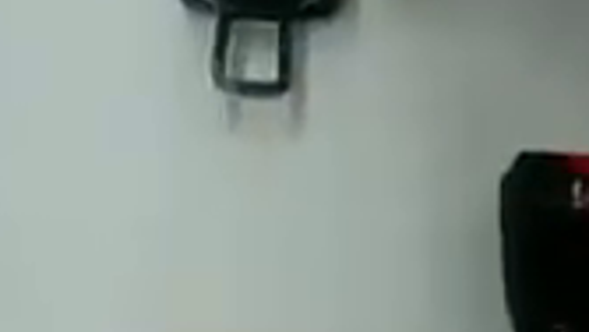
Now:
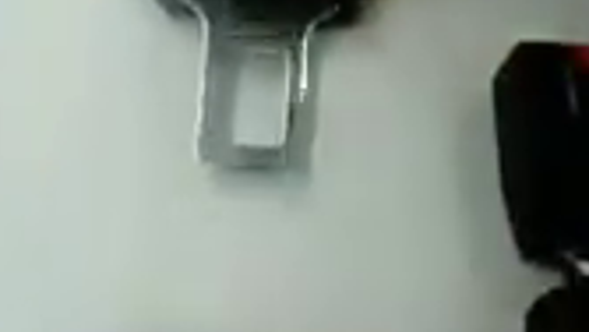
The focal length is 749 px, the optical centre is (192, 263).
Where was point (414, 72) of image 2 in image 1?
[415, 155]
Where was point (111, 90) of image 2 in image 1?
[144, 157]
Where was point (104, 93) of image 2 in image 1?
[137, 159]
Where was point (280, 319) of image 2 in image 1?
out of view
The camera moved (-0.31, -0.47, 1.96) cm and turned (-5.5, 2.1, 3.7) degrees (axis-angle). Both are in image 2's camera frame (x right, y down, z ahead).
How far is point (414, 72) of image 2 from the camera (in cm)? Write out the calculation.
Same point in image 1: (415, 155)
Lens distortion: too large to triangulate
Depth ≈ 15.9 cm
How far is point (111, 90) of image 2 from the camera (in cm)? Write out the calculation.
Same point in image 1: (144, 157)
Lens distortion: small
Without the rotation = (144, 157) rotated by (5.5, -2.1, -3.7) degrees = (106, 86)
Shift in x = 106 - 111 = -5 px, too small to triangulate
Depth ≈ 15.8 cm
